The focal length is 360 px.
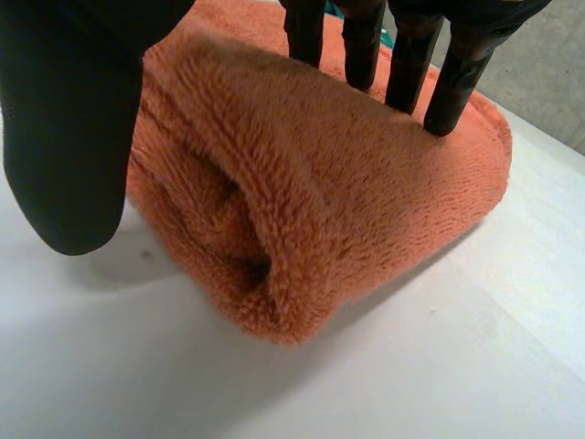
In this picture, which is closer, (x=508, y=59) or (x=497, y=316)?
(x=497, y=316)

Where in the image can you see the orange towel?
(320, 202)

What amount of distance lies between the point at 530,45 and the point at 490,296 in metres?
0.608

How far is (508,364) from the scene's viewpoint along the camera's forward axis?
13.9cm

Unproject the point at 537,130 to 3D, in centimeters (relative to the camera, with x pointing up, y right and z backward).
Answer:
(13.9, 39.9, -57.4)

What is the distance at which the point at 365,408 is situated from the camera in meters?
0.105

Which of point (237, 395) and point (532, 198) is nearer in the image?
point (237, 395)

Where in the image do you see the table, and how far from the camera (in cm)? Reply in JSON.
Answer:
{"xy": [456, 348], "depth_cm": 13.5}

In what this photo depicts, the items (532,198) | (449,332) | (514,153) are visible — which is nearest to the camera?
(449,332)

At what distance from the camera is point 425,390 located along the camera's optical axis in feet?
0.382

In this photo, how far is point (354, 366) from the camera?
0.114 metres

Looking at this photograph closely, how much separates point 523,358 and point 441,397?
0.173ft

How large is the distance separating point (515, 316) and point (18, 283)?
0.631ft

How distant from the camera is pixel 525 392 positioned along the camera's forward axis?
0.131 meters

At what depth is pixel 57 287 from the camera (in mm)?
105

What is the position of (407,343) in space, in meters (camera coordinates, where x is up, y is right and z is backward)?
(-0.046, 0.042, -0.129)

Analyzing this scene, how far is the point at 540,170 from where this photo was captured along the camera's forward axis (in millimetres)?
374

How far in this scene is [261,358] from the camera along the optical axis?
4.26 inches
